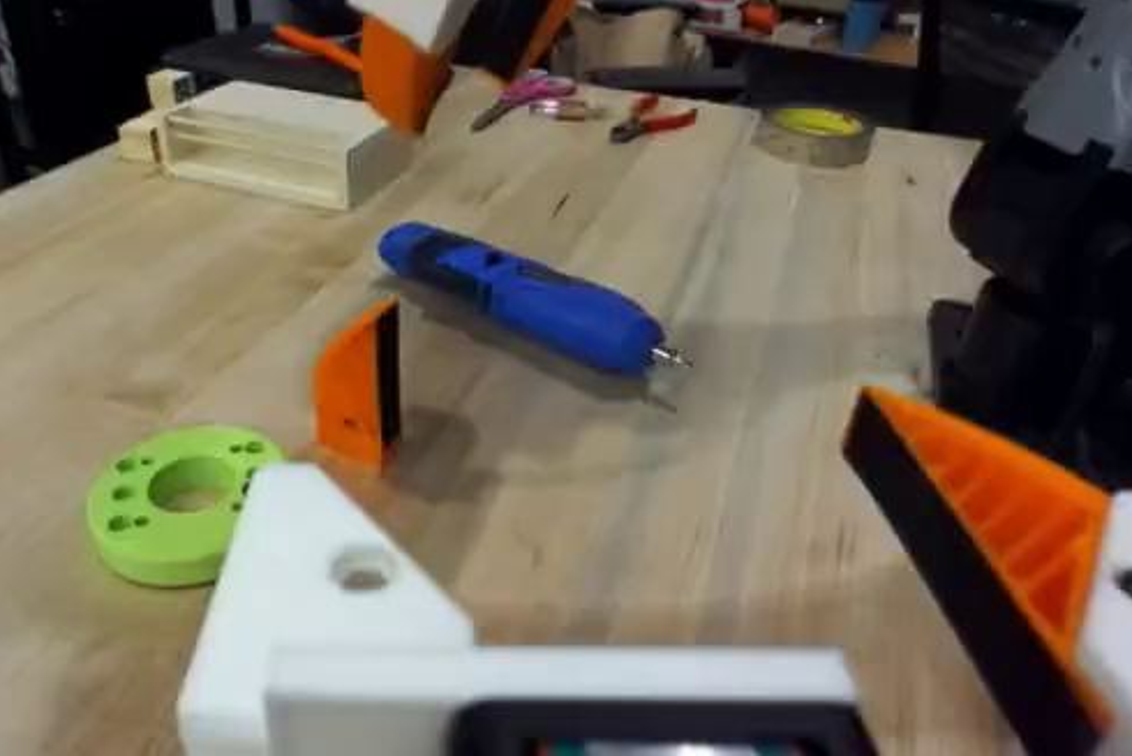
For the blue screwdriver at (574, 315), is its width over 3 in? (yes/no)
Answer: no
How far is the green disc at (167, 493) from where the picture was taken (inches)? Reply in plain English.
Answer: It's roughly 15.3 in from the lens.
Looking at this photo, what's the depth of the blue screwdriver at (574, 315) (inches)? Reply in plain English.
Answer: About 18.7 in.
